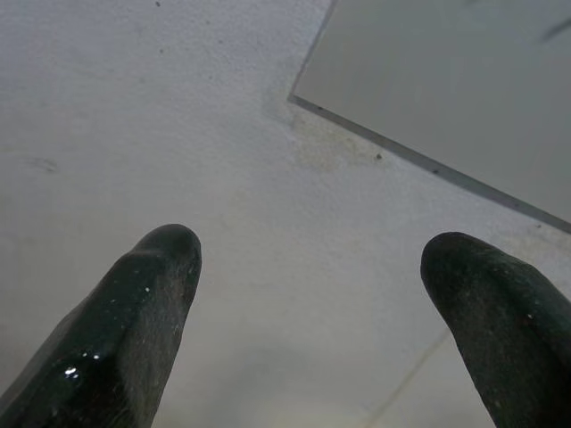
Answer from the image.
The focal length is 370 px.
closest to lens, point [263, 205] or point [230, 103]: Point [230, 103]
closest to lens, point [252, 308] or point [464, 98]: Point [464, 98]
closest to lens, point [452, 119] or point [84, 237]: Point [452, 119]
